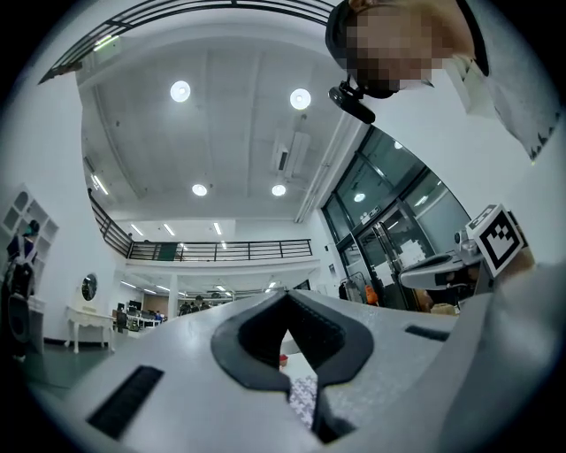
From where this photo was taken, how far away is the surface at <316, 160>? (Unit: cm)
502.4 cm
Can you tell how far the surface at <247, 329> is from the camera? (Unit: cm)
6.6 cm
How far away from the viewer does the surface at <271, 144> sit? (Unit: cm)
427.1 cm
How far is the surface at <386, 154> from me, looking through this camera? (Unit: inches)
139.7 in
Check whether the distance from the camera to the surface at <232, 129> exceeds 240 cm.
yes
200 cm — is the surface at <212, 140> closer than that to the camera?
no
